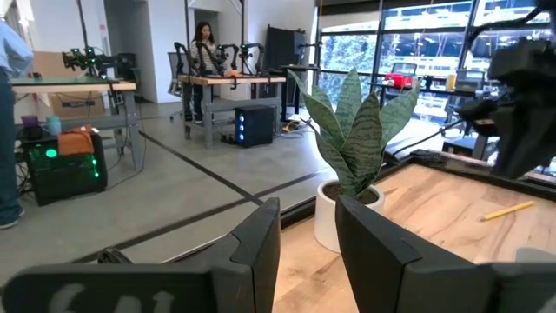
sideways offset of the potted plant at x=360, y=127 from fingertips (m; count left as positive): -0.08
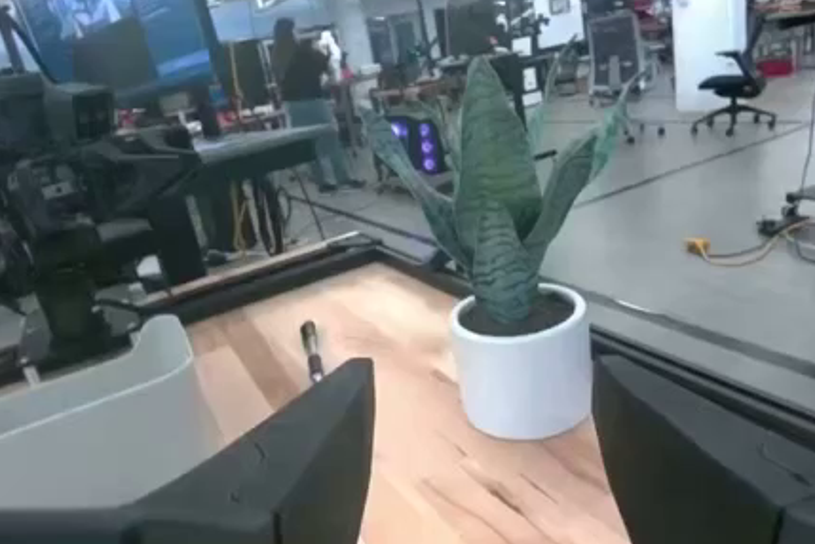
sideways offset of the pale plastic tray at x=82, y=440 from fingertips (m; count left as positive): 0.24
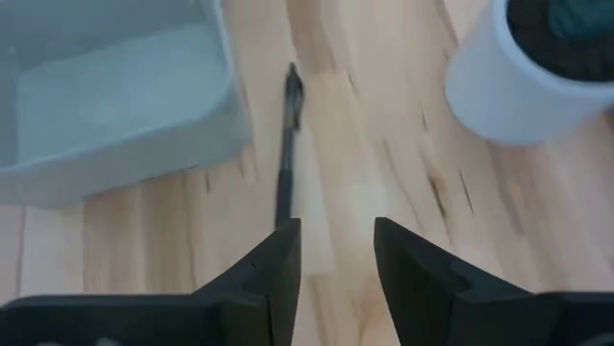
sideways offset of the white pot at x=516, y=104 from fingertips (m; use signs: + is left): -0.12
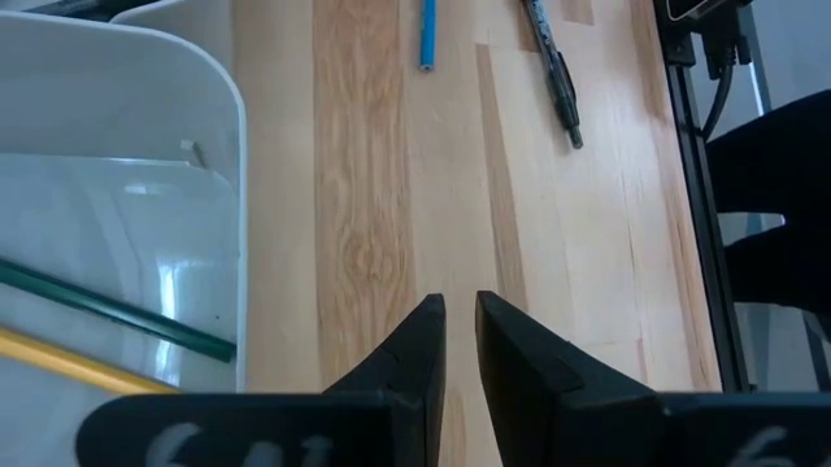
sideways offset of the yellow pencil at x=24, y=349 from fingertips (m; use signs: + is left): 0.15
